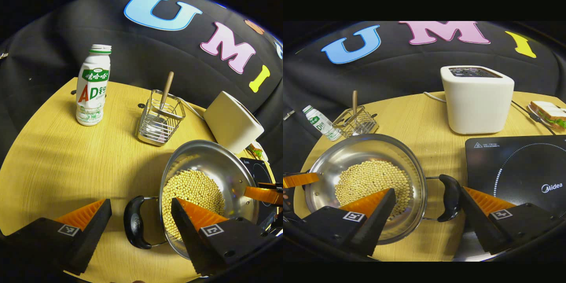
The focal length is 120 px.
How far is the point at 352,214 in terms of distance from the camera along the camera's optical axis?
0.061 m

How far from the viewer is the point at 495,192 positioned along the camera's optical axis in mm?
118

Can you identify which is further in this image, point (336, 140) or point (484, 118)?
point (336, 140)

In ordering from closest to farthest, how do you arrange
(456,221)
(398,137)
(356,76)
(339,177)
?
(456,221), (339,177), (398,137), (356,76)

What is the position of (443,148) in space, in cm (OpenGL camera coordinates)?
(4.0, -1.8, -25.1)

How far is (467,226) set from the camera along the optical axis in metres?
0.101

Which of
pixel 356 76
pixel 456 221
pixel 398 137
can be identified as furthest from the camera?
pixel 356 76

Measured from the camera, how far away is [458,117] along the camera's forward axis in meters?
0.221

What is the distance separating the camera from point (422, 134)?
300 mm

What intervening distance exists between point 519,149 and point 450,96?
16.0cm

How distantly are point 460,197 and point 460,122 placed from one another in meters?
0.164

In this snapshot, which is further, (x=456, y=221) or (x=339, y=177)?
(x=339, y=177)

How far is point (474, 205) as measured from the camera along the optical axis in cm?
8.7

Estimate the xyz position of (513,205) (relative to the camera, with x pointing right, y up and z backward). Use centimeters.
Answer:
(8.4, -6.4, -6.7)

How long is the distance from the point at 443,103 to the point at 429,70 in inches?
12.50

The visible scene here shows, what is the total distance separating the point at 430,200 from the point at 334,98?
85.2 cm

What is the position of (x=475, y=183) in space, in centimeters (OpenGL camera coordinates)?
(6.7, -6.1, -13.6)

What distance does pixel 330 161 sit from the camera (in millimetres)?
194

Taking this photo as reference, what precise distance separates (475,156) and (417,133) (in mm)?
179

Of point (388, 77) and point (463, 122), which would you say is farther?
point (388, 77)

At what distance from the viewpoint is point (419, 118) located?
1.163ft

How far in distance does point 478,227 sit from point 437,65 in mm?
675

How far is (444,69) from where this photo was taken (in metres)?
0.223
